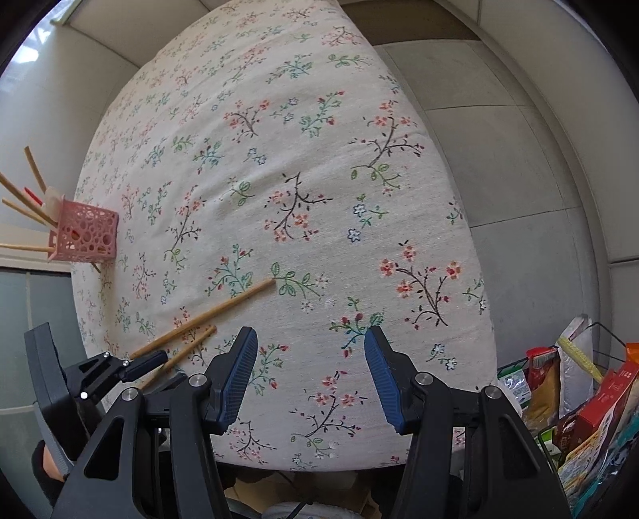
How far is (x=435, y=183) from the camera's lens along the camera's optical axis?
149 millimetres

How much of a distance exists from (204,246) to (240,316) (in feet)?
0.24

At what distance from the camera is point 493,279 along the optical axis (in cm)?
39.2

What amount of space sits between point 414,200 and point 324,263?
7.8 centimetres

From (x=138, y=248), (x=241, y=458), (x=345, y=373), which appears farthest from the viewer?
(x=138, y=248)

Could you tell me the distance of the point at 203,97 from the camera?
232 mm

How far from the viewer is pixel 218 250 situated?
20.1 cm

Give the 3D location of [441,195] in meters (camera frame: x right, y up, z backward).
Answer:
(0.090, 0.052, -0.148)

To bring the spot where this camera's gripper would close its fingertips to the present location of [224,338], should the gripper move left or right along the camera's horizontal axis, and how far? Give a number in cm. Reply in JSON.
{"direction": "left", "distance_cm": 7.7}

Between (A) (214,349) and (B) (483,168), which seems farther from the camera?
(B) (483,168)

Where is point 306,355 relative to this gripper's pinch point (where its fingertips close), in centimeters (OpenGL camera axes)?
(-0.5, -2.7, -4.4)

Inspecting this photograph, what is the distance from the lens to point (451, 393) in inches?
2.70

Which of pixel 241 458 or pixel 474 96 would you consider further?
pixel 474 96

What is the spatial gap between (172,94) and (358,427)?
18.90 inches

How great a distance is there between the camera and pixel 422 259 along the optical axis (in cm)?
15.0

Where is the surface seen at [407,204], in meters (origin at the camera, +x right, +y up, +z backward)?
(0.065, 0.045, -0.154)

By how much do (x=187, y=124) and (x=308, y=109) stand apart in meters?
0.16

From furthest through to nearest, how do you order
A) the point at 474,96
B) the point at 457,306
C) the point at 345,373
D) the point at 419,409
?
the point at 474,96, the point at 345,373, the point at 457,306, the point at 419,409

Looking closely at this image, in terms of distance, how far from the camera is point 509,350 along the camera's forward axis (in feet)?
1.21

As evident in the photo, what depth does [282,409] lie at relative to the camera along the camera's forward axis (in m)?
0.18

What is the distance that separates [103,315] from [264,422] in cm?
30.5

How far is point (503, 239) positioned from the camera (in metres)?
0.39

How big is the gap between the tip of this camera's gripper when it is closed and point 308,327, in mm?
45

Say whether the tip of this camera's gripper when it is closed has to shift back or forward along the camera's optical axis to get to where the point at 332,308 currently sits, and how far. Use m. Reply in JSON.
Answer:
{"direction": "forward", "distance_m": 0.040}

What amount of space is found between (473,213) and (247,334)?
0.49 meters

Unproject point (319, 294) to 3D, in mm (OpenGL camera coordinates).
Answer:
(5, -17, -172)
